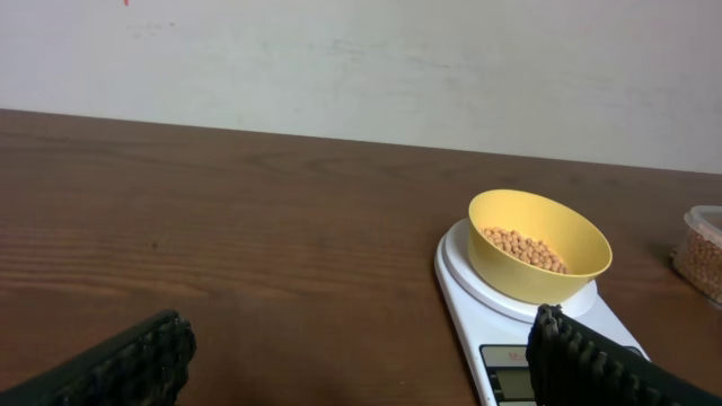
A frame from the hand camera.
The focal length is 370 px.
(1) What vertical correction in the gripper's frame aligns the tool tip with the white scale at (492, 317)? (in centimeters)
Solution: You'd move 14.2 cm down.
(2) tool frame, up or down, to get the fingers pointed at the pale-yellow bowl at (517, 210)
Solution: Go down.
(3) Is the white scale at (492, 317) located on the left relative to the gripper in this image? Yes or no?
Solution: no
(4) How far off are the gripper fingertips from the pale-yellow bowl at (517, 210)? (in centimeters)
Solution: About 31.1 cm straight-line.
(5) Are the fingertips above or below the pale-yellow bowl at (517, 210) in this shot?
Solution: The fingertips appear below the pale-yellow bowl at (517, 210) in the shot.
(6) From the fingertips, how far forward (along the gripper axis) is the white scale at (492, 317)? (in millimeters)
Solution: 156 mm forward.
